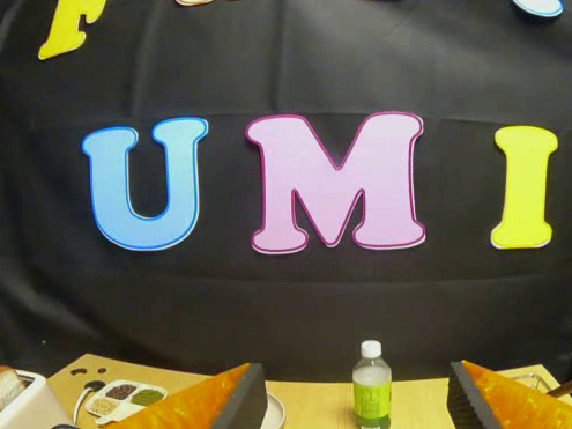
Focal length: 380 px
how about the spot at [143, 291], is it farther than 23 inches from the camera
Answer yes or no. Yes
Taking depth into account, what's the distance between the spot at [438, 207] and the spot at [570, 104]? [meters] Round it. Around 0.45 meters, point to point.
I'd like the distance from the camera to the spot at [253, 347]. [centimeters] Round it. It's about 82 centimeters away.
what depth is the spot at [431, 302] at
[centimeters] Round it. Around 76 centimeters.
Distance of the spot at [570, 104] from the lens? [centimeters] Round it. Close to 67 centimeters.
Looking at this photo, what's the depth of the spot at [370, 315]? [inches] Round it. Somewhere near 31 inches.
